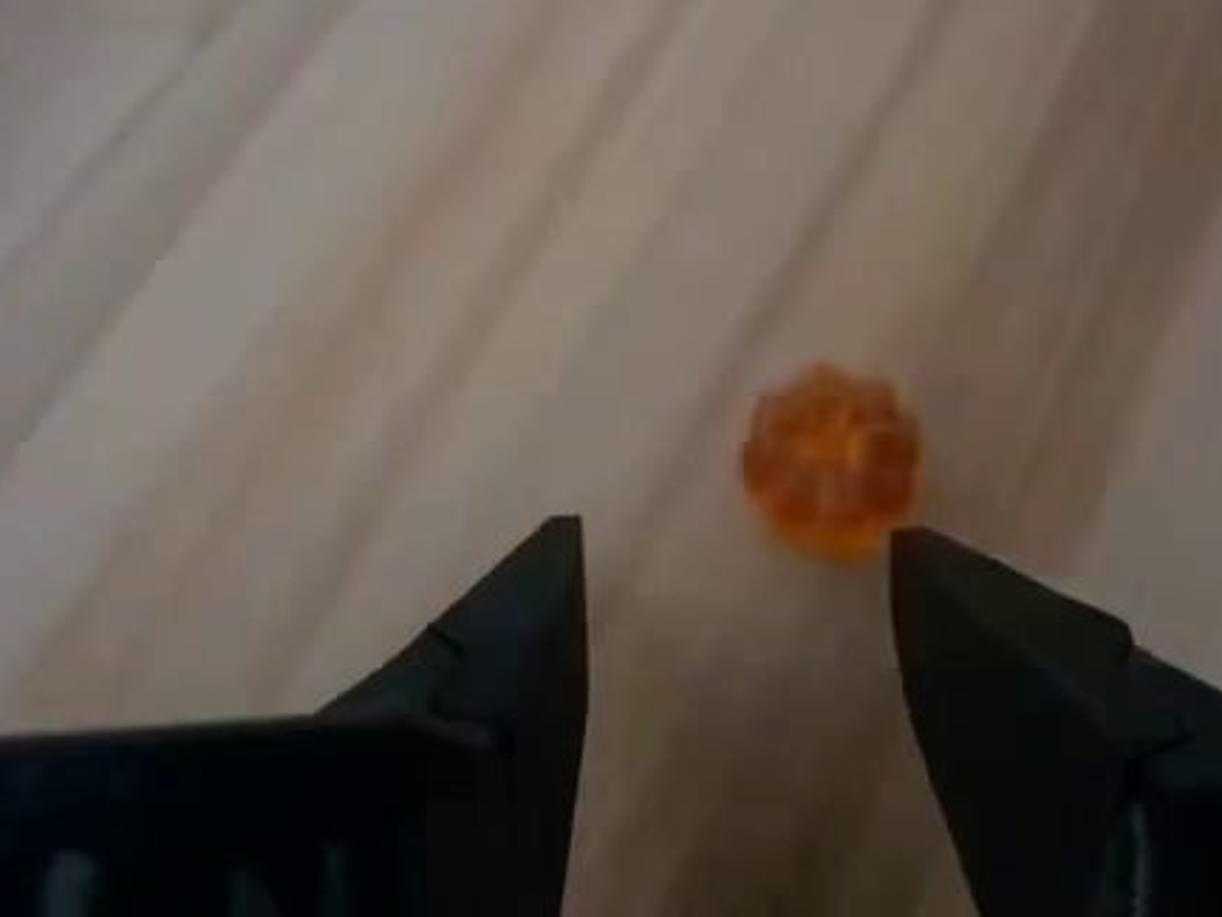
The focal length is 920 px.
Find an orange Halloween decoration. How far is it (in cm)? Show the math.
Position in the image: (833, 431)
Endpoints: (806, 548), (856, 377)
Apparent span = √((856 − 806)² + (548 − 377)²) = 178 px
Physical span ≈ 2.5 cm
Depth = focal length × physical span / apparent span = 920 × 2.5 / 178 = 12.9 cm
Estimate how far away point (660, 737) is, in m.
0.115
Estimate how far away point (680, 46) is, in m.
0.154
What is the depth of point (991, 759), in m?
0.074
